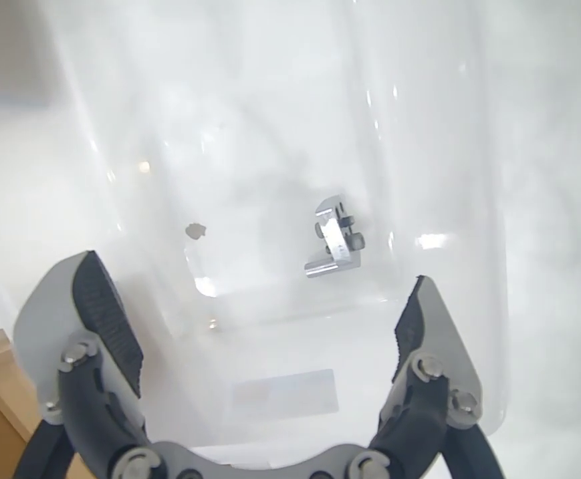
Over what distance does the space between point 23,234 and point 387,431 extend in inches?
6.70

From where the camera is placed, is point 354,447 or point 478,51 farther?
point 478,51

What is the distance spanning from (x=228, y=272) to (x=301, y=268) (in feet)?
0.16

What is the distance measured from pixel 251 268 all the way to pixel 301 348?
69mm

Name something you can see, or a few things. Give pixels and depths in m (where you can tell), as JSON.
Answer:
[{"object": "bracket", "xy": [335, 238], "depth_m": 0.184}, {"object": "tub", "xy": [285, 76], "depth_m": 0.181}, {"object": "clear bin", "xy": [547, 189]}]

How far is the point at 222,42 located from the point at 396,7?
91 mm

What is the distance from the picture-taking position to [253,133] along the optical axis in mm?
188

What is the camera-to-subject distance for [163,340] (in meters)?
0.22

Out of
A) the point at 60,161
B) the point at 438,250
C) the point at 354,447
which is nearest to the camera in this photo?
the point at 354,447

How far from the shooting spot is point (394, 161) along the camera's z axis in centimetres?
19.4

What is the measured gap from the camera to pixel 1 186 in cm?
12.9

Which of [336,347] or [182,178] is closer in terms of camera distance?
[182,178]

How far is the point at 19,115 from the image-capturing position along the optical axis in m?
0.15

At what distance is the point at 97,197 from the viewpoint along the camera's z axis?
19.3cm

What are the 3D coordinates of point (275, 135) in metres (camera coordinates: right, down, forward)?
(-0.009, -0.060, 0.189)

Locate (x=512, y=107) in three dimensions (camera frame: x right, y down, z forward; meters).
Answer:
(0.119, -0.071, 0.188)

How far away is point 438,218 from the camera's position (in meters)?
0.20

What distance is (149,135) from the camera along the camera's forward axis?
0.19 m
